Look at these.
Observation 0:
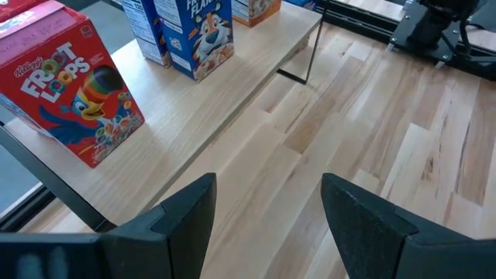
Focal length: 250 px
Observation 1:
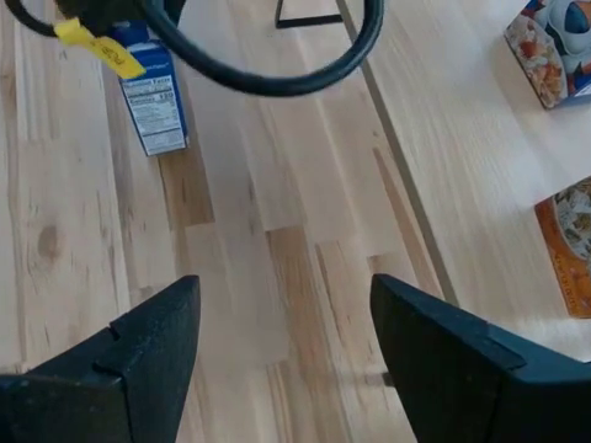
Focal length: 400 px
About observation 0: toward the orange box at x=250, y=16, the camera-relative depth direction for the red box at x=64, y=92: farther
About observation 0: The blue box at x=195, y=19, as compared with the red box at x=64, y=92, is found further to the right in the image.
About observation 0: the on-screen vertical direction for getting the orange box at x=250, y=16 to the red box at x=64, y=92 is down
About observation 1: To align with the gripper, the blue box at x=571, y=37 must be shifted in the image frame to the left.
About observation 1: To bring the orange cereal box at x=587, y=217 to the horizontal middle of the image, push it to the left.
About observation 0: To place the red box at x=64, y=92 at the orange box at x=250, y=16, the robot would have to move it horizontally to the right in the image.
